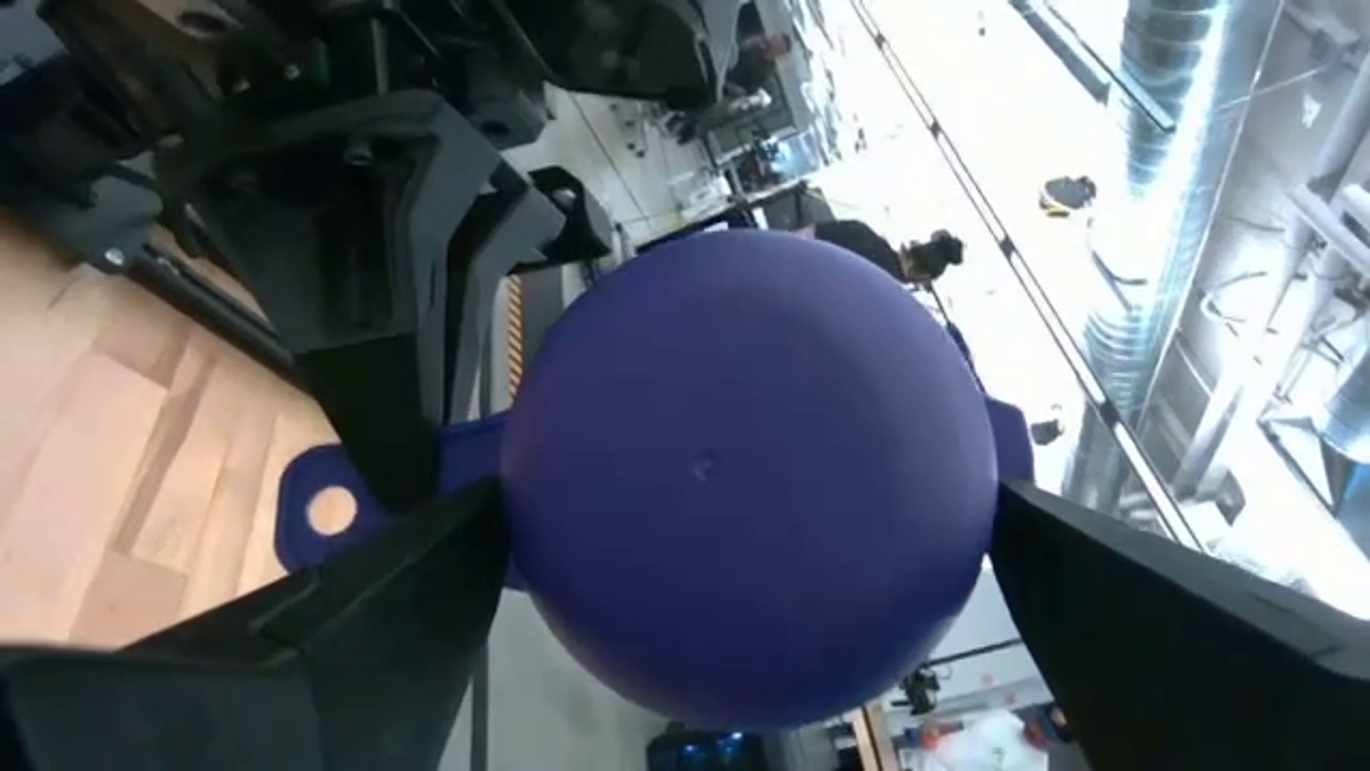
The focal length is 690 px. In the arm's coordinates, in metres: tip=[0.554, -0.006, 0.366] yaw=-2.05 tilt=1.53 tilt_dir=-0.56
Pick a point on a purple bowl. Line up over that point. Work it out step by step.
Purple bowl: at (750, 472)
Going straight down, the gripper lands: left of the picture
Gap right in the picture ≈ -0.018 m (measured parallel to the ground, though from here the point appears right of the landing spot)
Gap up in the picture ≈ -0.018 m
Picture right, in the arm's axes = (cos(yaw), sin(yaw)) = (cos(-2.05), sin(-2.05)) = (-0.461, -0.887)
Picture up, in the arm's axes = (-sin(yaw), cos(yaw)) = (0.887, -0.461)
Move = gap right · picture right + gap up · picture up = -0.018 · (-0.461, -0.887) + (-0.018) · (0.887, -0.461) = (-0.008, 0.024) m
New position = tip + move = (0.554, -0.006) + (-0.008, 0.024) = (0.546, 0.018) m
Distance to move = √((-0.008)² + 0.024²) = 0.025 m
Lined up before moving (within 0.02 m)? 0.025 ≥ 0.02, so no
